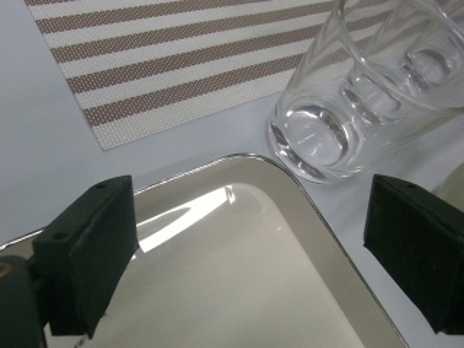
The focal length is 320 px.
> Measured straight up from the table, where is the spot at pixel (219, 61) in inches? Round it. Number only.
0
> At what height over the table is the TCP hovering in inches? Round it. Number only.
2
